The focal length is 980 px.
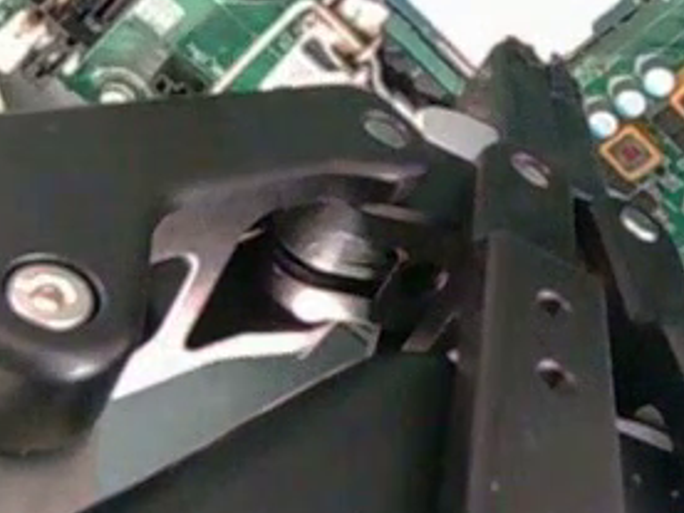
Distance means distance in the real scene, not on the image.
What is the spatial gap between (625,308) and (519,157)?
2.5 centimetres

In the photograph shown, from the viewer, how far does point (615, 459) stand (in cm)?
7.7

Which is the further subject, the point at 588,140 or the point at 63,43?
the point at 63,43

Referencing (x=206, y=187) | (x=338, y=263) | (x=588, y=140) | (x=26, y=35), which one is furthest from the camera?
(x=26, y=35)

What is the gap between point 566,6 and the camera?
0.188m

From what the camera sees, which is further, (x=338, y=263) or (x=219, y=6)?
(x=219, y=6)

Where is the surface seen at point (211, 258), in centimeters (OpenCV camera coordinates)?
(-1.3, 0.0, 10.1)

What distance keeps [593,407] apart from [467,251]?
2.5 centimetres

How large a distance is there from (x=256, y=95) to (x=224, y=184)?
0.057 feet

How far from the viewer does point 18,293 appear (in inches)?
2.86

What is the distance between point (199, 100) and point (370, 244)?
0.025 metres

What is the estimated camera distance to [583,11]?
7.44 inches

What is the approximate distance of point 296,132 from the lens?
0.105 metres

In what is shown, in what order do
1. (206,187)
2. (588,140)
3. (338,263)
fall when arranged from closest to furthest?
1. (206,187)
2. (338,263)
3. (588,140)

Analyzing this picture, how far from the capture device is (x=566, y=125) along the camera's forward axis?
5.50 inches

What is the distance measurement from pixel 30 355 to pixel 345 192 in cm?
4.4

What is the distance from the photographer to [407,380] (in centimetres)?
8.4

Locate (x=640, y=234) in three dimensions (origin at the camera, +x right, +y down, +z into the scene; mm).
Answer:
(38, -3, 121)

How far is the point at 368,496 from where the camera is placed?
0.238 feet

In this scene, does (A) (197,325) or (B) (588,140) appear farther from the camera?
(B) (588,140)

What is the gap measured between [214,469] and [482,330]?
0.085 feet

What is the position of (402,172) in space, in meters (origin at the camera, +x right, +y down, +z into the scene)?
(0.007, -0.009, 0.108)

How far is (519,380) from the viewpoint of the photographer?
0.080 meters
